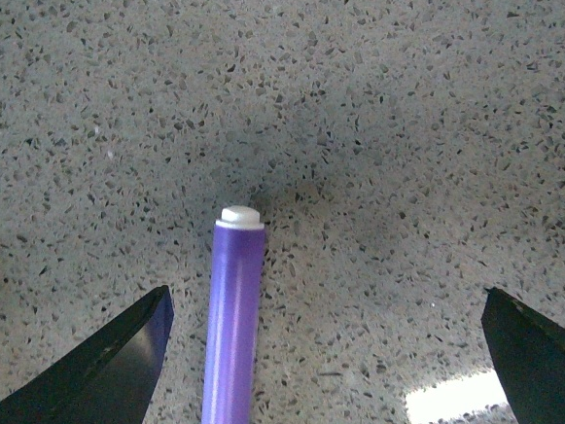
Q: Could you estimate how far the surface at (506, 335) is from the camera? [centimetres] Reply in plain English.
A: The depth of the surface at (506, 335) is 9.0 centimetres.
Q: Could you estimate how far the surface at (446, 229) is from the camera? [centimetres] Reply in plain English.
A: The depth of the surface at (446, 229) is 12.7 centimetres.
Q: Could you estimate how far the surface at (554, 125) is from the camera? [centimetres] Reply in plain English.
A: The depth of the surface at (554, 125) is 12.5 centimetres.
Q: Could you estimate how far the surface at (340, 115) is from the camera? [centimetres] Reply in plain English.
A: The depth of the surface at (340, 115) is 12.4 centimetres.
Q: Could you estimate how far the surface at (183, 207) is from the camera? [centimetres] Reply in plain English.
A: The depth of the surface at (183, 207) is 12.6 centimetres.
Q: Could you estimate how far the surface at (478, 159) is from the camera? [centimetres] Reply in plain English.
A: The depth of the surface at (478, 159) is 12.6 centimetres.
